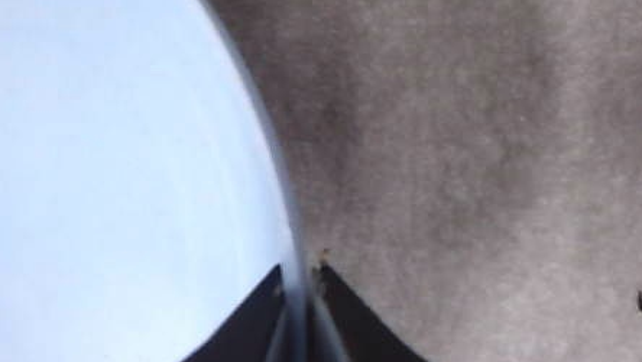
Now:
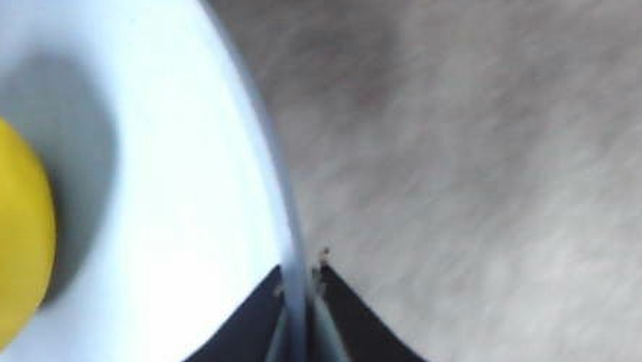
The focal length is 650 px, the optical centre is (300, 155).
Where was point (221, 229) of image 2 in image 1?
[175, 341]
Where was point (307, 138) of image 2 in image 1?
hidden
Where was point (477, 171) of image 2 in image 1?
[411, 294]
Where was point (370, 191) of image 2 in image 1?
hidden
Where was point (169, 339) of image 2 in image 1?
out of view
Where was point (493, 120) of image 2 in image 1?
[426, 249]
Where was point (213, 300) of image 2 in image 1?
out of view
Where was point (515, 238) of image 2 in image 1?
[442, 359]
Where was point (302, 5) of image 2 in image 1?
hidden
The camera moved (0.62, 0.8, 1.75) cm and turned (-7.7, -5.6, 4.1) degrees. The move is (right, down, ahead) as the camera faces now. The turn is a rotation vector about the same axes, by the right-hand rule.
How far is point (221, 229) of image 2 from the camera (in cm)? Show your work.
Match in image 1: (175, 341)
Lens distortion: small
With the camera's turn undone = (175, 341) rotated by (7.7, 5.6, -4.1) degrees = (252, 254)
Shift in x = 252 − 221 = 31 px
Pixels from centre = 252 − 300 = -48 px
Depth = (focal length × move right − pixels from centre × move ahead) ÷ shift = (650 × 0.62 − (-48) × 1.75) ÷ 31 = (403 − (-84)) ÷ 31 = 487 ÷ 31 = 15.7 cm
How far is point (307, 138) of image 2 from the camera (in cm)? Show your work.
Match in image 1: hidden, so can't triangulate
Depth by eye ≈ 21.8 cm
